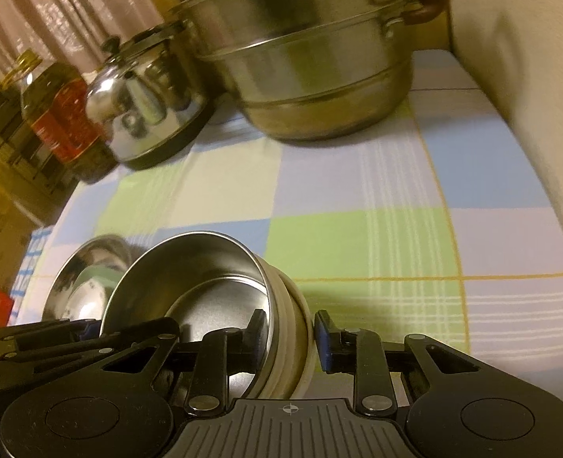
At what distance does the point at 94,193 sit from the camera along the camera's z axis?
0.547m

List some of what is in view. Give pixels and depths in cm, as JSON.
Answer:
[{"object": "bowl", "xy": [211, 273], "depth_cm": 17.6}]

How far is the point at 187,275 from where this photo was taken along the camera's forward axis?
17.2 centimetres

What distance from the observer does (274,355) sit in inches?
4.20

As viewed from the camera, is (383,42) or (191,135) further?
(191,135)

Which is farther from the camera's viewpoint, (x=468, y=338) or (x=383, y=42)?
(x=383, y=42)

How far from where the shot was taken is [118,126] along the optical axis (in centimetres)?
44.4

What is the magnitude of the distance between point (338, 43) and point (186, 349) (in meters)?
0.285

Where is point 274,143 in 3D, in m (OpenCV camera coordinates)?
(-0.010, -0.116, 0.393)

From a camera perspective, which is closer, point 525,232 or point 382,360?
point 382,360

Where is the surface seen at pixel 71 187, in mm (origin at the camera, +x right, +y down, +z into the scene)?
(-1715, -366, 1962)

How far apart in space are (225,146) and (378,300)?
0.325m

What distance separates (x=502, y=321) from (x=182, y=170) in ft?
1.487

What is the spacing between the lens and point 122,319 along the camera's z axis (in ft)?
0.491

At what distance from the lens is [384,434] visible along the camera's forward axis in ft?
0.145

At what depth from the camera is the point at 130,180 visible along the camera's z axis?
504mm

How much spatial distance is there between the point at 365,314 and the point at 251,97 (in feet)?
0.900

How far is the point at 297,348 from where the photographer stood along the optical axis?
0.395 ft
